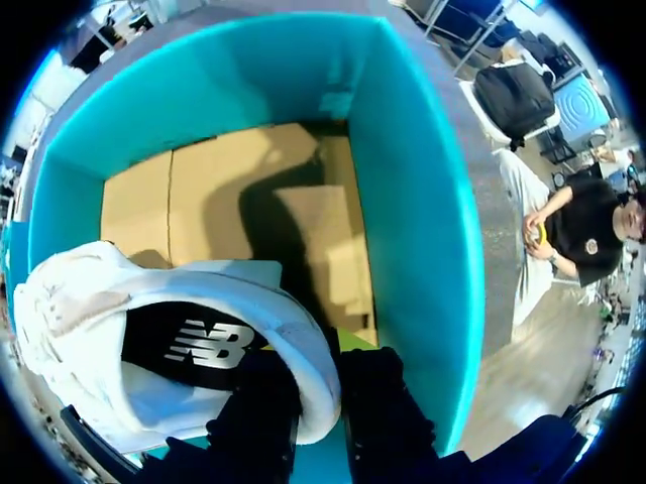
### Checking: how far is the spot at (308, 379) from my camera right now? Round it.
7 cm, roughly.

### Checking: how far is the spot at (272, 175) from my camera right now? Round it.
20 cm, roughly.

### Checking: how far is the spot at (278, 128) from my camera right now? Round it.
21 cm, roughly.

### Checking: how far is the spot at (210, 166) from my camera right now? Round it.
20 cm, roughly.

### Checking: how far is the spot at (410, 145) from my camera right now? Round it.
10 cm, roughly.

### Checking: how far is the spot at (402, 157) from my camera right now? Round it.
11 cm, roughly.

